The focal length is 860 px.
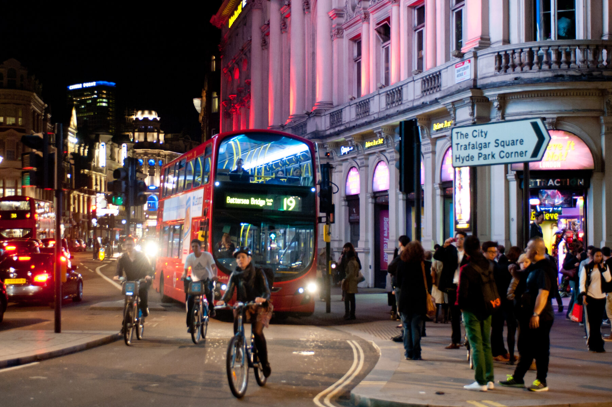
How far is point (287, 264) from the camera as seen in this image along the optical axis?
19956 millimetres

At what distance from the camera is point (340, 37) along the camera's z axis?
37.5 m

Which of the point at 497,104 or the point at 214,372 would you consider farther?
the point at 497,104

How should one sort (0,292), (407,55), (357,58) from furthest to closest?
(357,58) > (407,55) > (0,292)

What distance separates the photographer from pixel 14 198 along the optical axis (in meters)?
51.9

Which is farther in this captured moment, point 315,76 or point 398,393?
point 315,76

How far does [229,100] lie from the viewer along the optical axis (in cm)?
6263

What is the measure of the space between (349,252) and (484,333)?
10567 mm

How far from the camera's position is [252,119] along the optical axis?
54.3m

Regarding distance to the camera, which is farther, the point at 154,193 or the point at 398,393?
the point at 154,193

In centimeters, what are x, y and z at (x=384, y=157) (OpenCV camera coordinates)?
(293, -175, 3239)

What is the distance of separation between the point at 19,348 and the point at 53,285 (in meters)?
10.1

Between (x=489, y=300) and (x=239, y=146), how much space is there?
10.2m

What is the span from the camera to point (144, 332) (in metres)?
17.6

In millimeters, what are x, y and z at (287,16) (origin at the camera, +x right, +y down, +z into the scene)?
(-997, -10248, 46641)

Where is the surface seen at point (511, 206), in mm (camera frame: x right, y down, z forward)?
(5745, 78, 24406)

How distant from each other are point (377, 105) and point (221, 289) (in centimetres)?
1714

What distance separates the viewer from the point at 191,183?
21896 mm

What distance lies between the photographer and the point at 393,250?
31.1 meters

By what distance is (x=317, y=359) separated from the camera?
1365 cm

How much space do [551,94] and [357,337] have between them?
10.4 metres

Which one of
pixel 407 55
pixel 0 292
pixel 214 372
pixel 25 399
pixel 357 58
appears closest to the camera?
pixel 25 399

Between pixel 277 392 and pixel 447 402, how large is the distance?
2.12 meters
